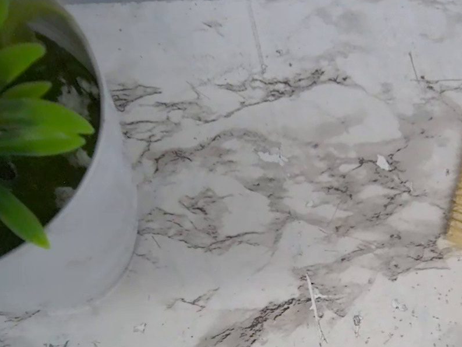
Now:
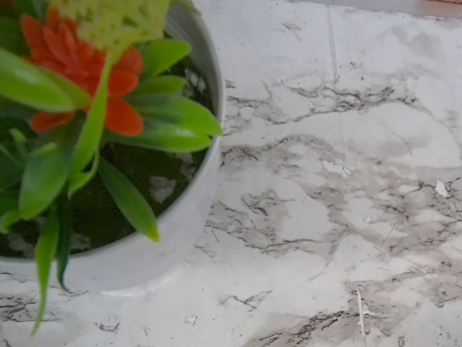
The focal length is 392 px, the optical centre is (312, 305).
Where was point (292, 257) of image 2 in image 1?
[236, 252]
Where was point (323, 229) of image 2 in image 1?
[265, 220]
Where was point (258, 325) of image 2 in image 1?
[208, 323]
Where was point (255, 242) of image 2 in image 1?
[197, 243]
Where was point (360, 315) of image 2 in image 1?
[312, 299]
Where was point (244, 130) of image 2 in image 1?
[175, 133]
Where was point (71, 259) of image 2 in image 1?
out of view
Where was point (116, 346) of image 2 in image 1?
out of view
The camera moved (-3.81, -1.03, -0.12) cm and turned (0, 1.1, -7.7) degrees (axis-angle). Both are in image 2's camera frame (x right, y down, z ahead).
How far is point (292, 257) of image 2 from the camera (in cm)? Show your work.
In image 1: (236, 252)
Lens distortion: small
Corrected for the turn = (236, 252) rotated by (0, -1.1, 7.7) degrees = (236, 242)
Disparity in x = 236 - 292 = -56 px
Pixels from centre = 236 - 312 = -76 px
Depth = (focal length · move right - pixels from centre · move ahead) / disparity = (392 · (-3.81) - (-76) · (-0.12)) / (-56) = (-1493.52 - 9.12) / (-56) = -1502.64 / (-56) = 26.8 cm
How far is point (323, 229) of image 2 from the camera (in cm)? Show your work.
In image 1: (265, 220)
Lens distortion: small, but non-square pixels can throw off triangulation
Depth ≈ 27.8 cm
